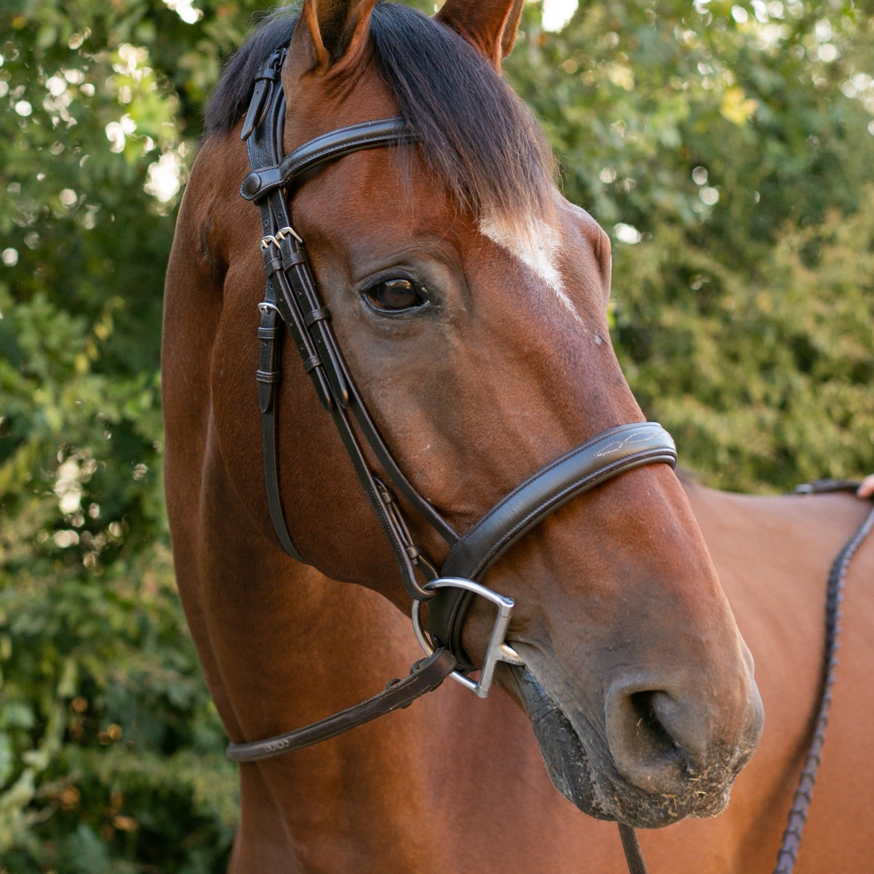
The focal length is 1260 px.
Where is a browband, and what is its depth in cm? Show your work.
Pixel: (327, 154)
Edge pixels: (239, 187), (406, 122)
Size in pixels = √((406 − 239)² + (187 − 122)²) = 179 px
Physical size ≈ 14.5 cm
Distance from the camera = focal length × physical size / size in pixels = 1260 × 14.5 / 179 = 102.1 cm
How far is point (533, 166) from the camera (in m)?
1.009
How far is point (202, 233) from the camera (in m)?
1.136
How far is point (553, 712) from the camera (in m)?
0.932
